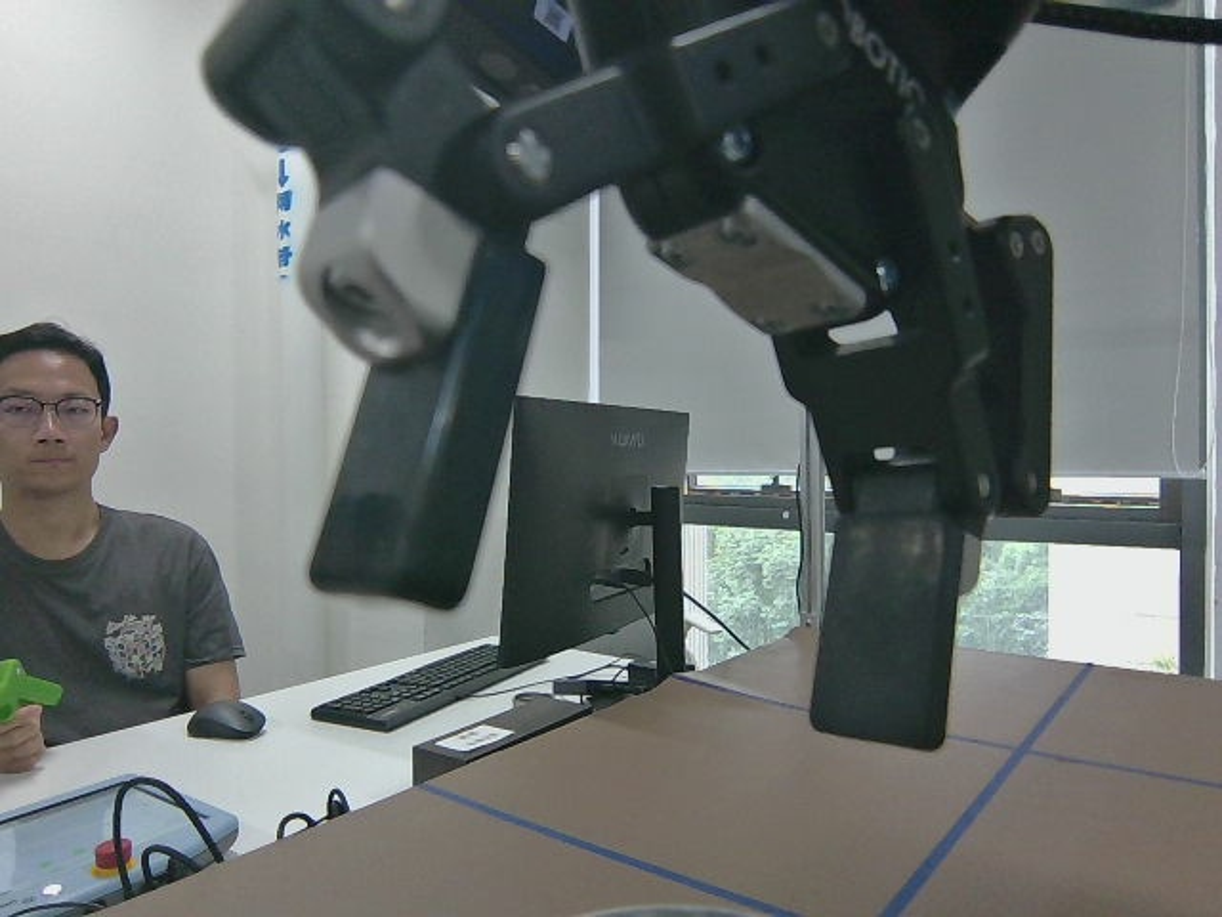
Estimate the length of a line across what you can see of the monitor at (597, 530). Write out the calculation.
True size ≈ 31.6 cm
Edge pixels: (592, 639), (604, 406)
Size in pixels = √((604 - 592)² + (639 - 406)²) = 233 px
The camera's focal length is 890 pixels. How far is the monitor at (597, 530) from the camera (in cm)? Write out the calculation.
Depth = focal length × true size / size in pixels = 890 × 31.6 / 233 = 120.7 cm
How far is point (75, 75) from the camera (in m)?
2.208
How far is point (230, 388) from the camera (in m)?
2.529
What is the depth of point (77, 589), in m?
1.260
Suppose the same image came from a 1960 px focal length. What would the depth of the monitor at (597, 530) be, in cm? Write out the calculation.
Depth = focal length × true size / size in pixels = 1960 × 31.6 / 233 = 265.8 cm
